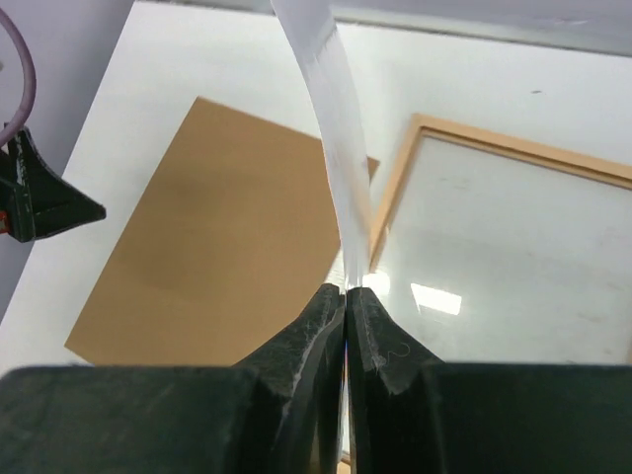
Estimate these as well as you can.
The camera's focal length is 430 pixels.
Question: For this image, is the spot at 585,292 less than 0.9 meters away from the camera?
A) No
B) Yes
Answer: B

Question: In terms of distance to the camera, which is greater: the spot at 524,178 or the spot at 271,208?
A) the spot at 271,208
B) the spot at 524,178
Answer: A

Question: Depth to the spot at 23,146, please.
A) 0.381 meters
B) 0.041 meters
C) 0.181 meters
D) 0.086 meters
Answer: A

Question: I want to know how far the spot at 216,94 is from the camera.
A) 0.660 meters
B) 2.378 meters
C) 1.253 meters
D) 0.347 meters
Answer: A

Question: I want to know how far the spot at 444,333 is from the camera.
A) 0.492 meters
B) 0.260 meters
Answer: A

